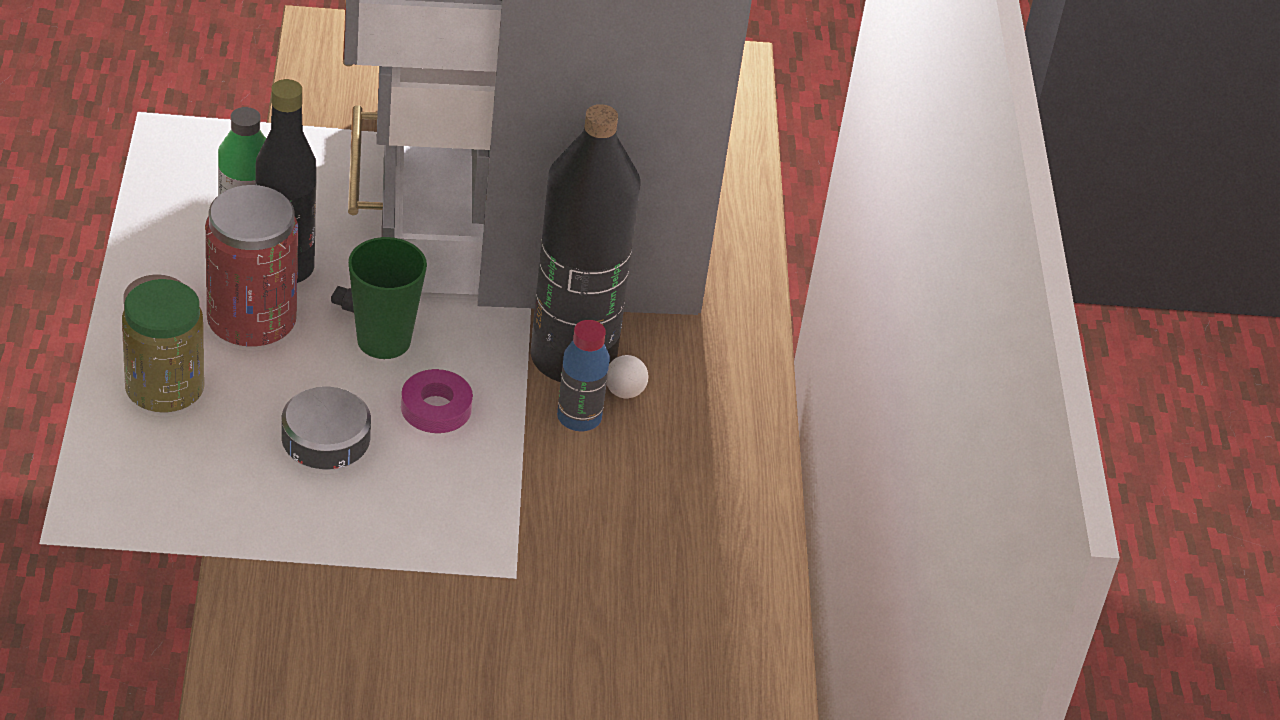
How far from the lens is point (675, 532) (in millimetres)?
2510

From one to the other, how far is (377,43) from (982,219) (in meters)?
0.598

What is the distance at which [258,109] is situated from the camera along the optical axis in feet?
12.999

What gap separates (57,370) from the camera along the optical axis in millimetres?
3534

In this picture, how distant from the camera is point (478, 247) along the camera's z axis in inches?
104.80

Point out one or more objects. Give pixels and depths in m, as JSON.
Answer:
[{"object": "cup", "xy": [386, 294], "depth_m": 2.559}]

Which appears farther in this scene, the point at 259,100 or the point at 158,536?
the point at 259,100

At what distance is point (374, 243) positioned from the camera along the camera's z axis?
2605 millimetres

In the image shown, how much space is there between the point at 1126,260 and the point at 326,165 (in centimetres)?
139.6

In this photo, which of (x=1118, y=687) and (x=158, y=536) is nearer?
(x=158, y=536)

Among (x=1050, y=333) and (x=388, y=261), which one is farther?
(x=388, y=261)

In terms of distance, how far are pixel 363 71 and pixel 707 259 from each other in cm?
51.9

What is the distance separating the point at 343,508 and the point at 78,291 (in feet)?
4.200

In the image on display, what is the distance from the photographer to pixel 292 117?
2.566 meters

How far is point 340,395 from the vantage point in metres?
2.544

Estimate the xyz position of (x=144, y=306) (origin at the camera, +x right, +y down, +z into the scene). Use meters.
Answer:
(-0.466, -0.050, 2.490)

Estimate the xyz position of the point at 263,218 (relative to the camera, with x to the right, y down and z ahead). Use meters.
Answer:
(-0.363, -0.136, 2.550)

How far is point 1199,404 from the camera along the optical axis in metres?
3.712
